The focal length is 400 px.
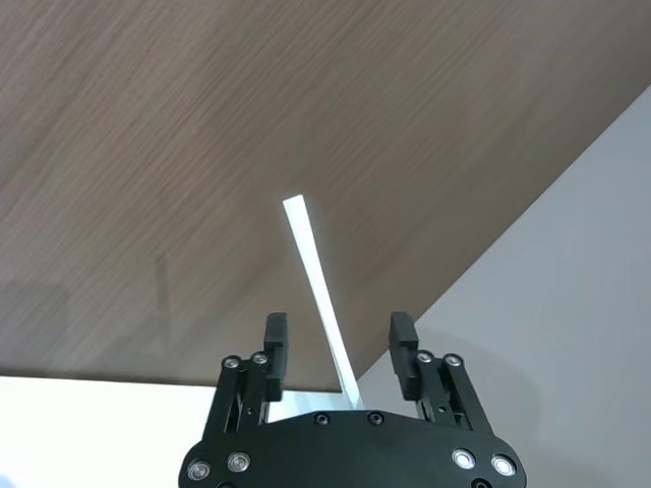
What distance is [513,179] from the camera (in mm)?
568

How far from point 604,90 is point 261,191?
20.65 inches

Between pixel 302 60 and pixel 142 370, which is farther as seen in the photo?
pixel 142 370

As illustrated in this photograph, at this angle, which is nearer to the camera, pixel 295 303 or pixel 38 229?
pixel 38 229

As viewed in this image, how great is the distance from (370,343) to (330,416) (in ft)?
1.84

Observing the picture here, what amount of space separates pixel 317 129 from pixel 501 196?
382 millimetres

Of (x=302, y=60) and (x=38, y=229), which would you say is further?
(x=302, y=60)

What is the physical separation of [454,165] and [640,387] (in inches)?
14.05

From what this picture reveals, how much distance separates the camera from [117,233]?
0.27 m

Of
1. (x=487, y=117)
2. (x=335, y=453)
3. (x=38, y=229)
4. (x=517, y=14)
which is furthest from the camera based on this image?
(x=487, y=117)

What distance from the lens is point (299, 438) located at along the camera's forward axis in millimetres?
115

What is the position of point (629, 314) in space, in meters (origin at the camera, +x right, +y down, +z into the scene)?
(0.395, 0.089, 0.513)

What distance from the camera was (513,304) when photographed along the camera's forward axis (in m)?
0.61

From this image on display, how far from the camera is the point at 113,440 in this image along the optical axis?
0.31 m

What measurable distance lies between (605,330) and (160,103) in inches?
22.92

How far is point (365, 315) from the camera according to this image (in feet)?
1.92

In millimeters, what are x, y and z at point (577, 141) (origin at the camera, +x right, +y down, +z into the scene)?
(387, -160, 607)

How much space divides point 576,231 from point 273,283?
0.46 metres

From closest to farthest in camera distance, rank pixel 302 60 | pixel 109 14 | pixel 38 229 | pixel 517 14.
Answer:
pixel 109 14 < pixel 38 229 < pixel 302 60 < pixel 517 14

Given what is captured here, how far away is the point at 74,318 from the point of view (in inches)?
11.42

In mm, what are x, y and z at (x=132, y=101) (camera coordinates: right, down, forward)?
(-104, -79, 216)

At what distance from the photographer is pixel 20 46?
17.4 centimetres

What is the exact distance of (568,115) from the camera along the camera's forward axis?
534 millimetres
